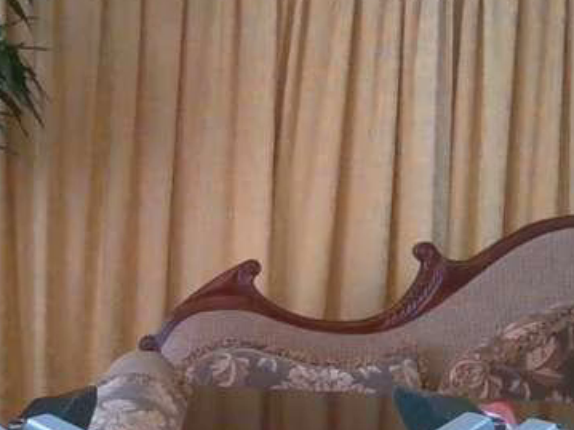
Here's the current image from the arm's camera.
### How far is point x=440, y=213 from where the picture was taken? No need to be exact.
About 259 centimeters

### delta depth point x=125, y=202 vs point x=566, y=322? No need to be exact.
About 67 centimeters

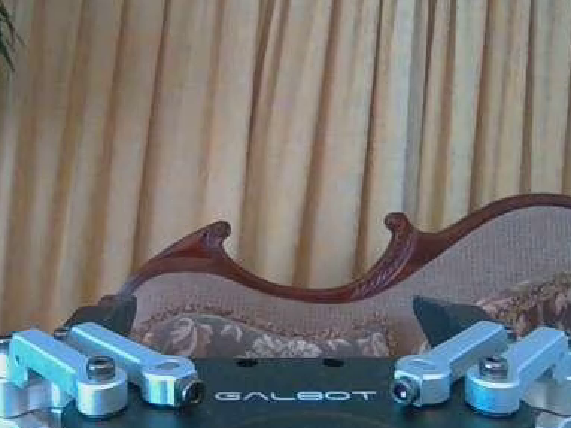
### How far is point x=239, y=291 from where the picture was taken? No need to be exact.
About 179 centimeters

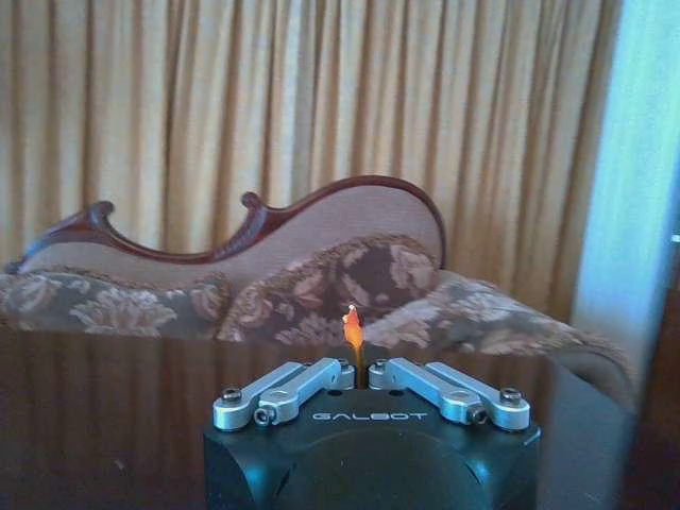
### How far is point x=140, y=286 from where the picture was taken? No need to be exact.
About 146 centimeters

